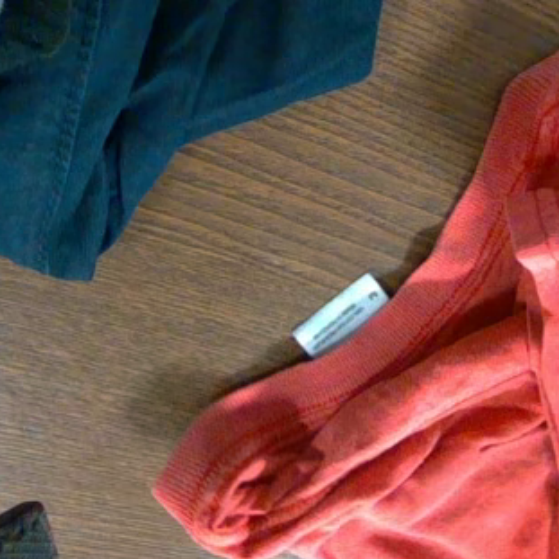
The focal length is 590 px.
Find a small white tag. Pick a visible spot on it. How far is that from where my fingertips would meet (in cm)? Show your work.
Where the fingertips would meet: at (337, 531), depth ≈ 9.5 cm
Small white tag: at (322, 333), depth ≈ 20.0 cm
Forward = object depth - fingertip depth = 20.0 - 9.5 = 10.5 cm
Right of the fingertips ≈ -0.6 cm
Down from the fingertips ≈ -3.1 cm
Total distance = sqrt(forward^2 + right^2 + down^2) = sqrt(10.5^2 + (-0.6)^2 + (-3.1)^2) = 11.0 cm
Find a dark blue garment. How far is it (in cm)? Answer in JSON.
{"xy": [166, 70], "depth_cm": 14.5}
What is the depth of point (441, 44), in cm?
18.2
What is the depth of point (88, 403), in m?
0.191
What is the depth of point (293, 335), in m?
0.198
